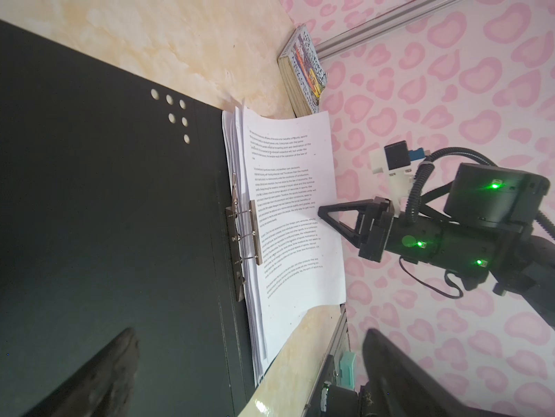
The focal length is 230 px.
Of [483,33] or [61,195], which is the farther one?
[483,33]

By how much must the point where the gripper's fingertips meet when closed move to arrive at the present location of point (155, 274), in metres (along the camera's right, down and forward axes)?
(-0.080, -0.004, 0.073)

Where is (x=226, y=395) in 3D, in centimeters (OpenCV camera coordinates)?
(-5.2, 17.4, 22.8)

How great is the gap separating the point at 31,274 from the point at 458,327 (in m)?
0.864

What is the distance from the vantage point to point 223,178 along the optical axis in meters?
0.252

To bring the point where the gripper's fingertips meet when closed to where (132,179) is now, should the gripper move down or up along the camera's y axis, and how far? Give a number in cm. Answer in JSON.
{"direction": "up", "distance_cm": 7.0}

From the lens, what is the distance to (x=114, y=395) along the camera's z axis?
74 millimetres

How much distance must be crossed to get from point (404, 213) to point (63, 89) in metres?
0.367

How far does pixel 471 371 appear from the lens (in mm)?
673

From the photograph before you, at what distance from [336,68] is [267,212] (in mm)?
591

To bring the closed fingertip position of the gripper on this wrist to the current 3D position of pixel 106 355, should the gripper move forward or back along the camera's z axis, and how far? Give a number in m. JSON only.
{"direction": "back", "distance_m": 0.022}

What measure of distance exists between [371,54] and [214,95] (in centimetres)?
61.3

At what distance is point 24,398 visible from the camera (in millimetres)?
97

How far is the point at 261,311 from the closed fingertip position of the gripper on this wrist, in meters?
0.215

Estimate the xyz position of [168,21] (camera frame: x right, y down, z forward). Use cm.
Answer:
(-9.9, -15.8, 19.9)

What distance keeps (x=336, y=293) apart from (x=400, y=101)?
51.4 cm

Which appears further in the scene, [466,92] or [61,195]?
[466,92]

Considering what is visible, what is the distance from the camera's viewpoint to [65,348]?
11.3 centimetres

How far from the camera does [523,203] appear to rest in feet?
0.930

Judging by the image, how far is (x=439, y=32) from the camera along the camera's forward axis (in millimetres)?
628

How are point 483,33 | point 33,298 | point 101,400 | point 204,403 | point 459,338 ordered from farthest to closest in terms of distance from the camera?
point 459,338, point 483,33, point 204,403, point 33,298, point 101,400

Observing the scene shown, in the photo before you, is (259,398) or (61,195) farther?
(259,398)

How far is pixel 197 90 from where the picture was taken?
22.6 cm

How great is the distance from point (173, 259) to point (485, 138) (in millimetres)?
747

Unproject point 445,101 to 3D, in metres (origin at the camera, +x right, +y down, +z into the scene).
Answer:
(0.412, -0.250, 0.640)

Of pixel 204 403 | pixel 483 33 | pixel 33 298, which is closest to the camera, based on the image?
pixel 33 298

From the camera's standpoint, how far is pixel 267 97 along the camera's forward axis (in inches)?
14.76
